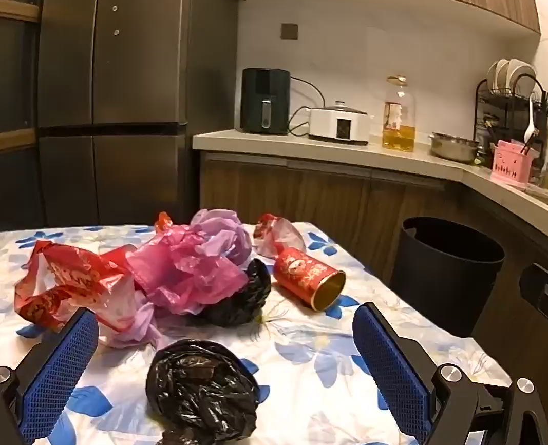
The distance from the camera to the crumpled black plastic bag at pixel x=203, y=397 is twenty centimetres.
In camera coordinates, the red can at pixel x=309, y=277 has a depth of thirty-eight centimetres.
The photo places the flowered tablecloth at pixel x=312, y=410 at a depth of twenty-six centimetres.
